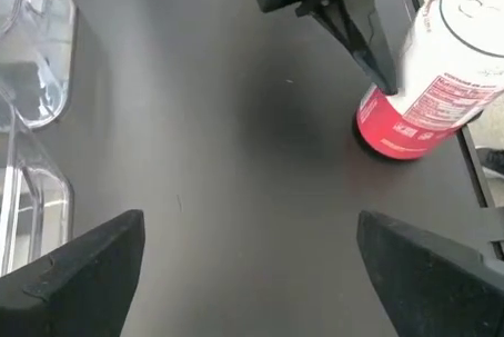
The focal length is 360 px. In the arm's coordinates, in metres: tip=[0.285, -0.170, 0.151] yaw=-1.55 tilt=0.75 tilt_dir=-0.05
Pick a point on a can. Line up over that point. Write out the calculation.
Can: pixel (481, 29)
Going straight down, the gripper lands at: (222, 280)
Offset right in the image ≈ 0.123 m
Offset up in the image ≈ 0.110 m
Image right, in the arm's axes = (cos(yaw), sin(yaw)) = (cos(-1.55), sin(-1.55)) = (0.021, -1.000)
Image up, in the arm's axes = (-sin(yaw), cos(yaw)) = (1.000, 0.021)
Move = offset right * image right + offset up * image up = 0.123 * (0.021, -1.000) + 0.110 * (1.000, 0.021) = (0.113, -0.121) m
Target = tip + move = (0.285, -0.170) + (0.113, -0.121) = (0.398, -0.291) m
Length of the move = sqrt(0.113^2 + (-0.121)^2) = 0.166 m
Lined up already (within 0.02 m)? 0.166 >= 0.02, so no
